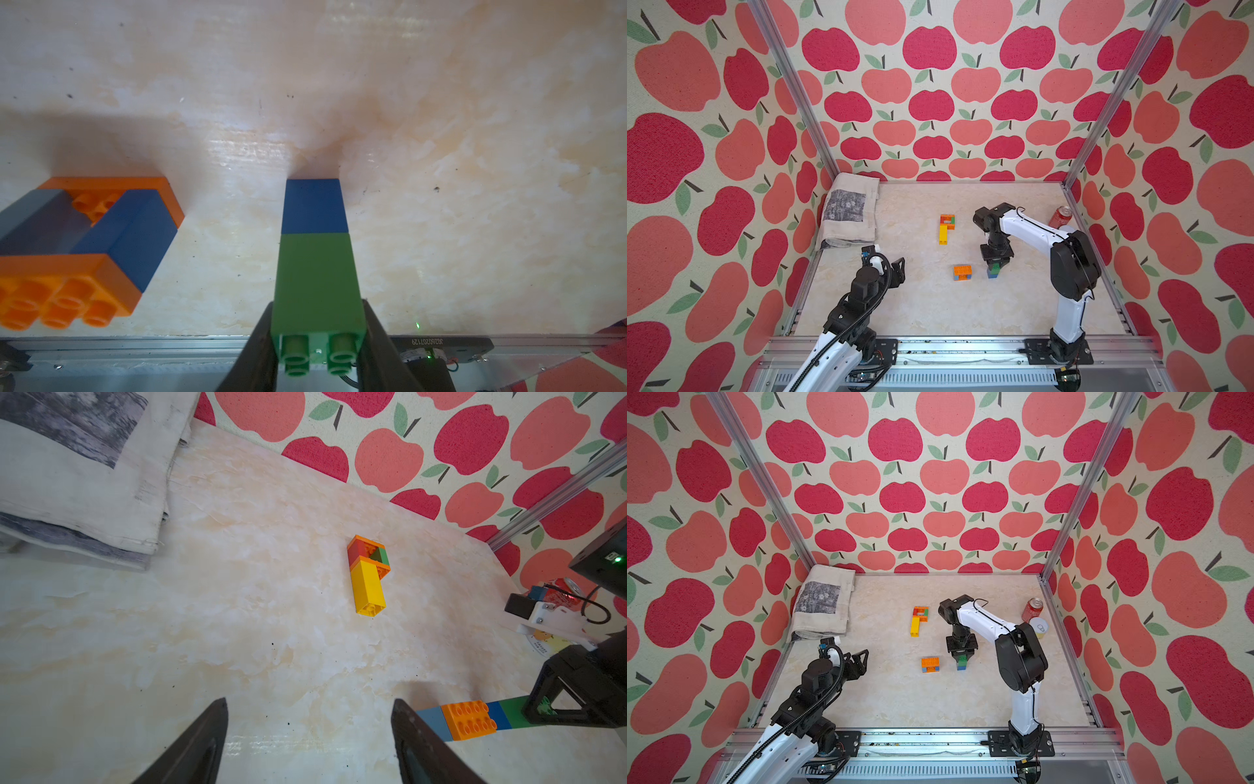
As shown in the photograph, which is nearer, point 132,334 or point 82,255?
point 82,255

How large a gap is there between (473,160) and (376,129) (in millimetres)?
65

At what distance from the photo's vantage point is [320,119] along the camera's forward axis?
0.361ft

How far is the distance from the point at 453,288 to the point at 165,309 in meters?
0.286

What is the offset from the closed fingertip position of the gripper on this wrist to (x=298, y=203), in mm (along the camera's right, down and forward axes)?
(-9, -44, 17)

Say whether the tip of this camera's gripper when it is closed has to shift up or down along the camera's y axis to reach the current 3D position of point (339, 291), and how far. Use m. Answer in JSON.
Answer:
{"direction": "up", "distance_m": 0.018}

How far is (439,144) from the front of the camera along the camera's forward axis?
12.2 centimetres

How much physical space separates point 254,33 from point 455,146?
11.5 centimetres

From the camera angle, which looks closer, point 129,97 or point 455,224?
point 129,97

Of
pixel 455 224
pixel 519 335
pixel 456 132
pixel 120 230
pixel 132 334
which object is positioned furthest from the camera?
pixel 519 335

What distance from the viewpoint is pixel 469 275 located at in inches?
8.12

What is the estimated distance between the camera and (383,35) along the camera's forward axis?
0.297 ft

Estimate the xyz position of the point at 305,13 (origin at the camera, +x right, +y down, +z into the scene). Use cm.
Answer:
(-0.4, -6.3, 8.5)

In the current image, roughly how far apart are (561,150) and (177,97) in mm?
210

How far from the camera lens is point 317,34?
0.293 feet

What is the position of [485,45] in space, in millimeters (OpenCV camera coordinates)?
(73, -58, 94)

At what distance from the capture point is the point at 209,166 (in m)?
0.123

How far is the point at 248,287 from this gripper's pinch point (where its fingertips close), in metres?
0.125

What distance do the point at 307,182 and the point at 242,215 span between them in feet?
0.171

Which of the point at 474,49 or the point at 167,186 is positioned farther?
the point at 167,186

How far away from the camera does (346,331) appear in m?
0.066

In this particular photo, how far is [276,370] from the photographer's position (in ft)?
0.221

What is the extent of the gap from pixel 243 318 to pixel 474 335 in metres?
0.307

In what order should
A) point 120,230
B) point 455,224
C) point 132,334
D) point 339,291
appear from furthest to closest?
1. point 132,334
2. point 455,224
3. point 120,230
4. point 339,291

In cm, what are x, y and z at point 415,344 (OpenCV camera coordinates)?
(13.1, 18.9, 28.6)

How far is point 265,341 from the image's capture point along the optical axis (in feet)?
0.223

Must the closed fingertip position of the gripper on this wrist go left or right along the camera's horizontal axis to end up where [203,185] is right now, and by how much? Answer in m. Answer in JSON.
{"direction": "left", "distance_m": 0.068}
